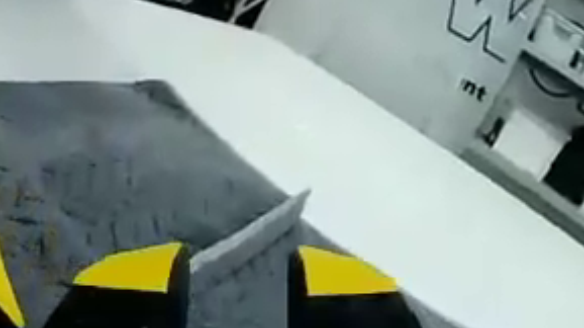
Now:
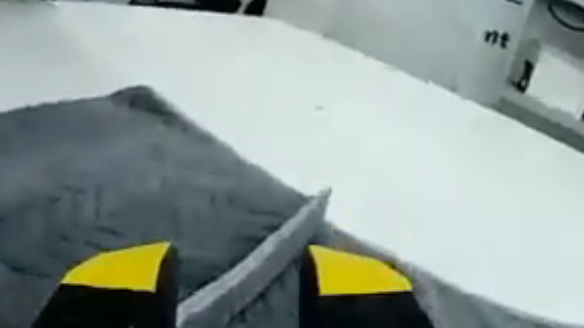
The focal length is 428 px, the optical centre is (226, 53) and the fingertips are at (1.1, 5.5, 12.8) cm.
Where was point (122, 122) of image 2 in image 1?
[143, 108]
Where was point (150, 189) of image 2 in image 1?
[168, 167]
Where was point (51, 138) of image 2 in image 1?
[87, 112]
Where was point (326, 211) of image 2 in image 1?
[303, 209]
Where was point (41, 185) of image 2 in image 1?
[80, 149]
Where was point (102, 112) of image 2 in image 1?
[126, 97]
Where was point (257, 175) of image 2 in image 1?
[251, 171]
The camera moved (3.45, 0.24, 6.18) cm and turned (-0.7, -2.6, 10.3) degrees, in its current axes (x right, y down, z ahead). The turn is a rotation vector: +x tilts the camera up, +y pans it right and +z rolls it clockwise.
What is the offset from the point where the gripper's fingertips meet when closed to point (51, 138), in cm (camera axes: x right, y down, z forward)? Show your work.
In image 1: (87, 112)
Lens distortion: too large to triangulate
Depth ≈ 27.7 cm
Right of the camera ≈ -12.2 cm
Down from the camera ≈ 5.9 cm
From the fingertips = (right, down, depth) − fingertips = (-12.2, 5.9, 27.7) − (1.1, 5.5, 12.8) = (-13.3, 0.4, 14.9) cm
Between the fingers? no
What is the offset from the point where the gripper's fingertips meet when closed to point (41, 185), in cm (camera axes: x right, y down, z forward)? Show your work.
In image 1: (80, 149)
Lens distortion: too large to triangulate
Depth ≈ 22.8 cm
Right of the camera ≈ -10.9 cm
Down from the camera ≈ 7.8 cm
From the fingertips = (right, down, depth) − fingertips = (-10.9, 7.8, 22.8) − (1.1, 5.5, 12.8) = (-12.0, 2.3, 10.0) cm
Between the fingers? no
